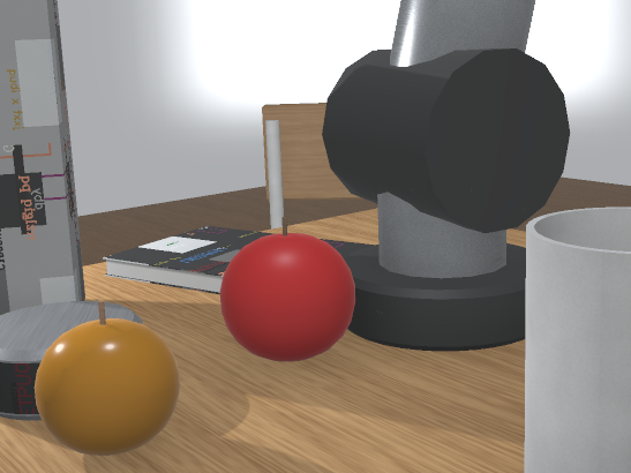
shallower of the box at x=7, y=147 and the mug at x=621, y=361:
The mug
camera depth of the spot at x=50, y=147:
53.2 cm
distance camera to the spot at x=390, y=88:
50.2 cm
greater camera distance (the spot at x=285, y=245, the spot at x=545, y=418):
The spot at x=285, y=245
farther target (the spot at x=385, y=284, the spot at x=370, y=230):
The spot at x=370, y=230
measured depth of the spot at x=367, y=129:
51.2 cm
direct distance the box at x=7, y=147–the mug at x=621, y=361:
37.0 cm
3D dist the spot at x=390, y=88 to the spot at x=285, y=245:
10.8 cm
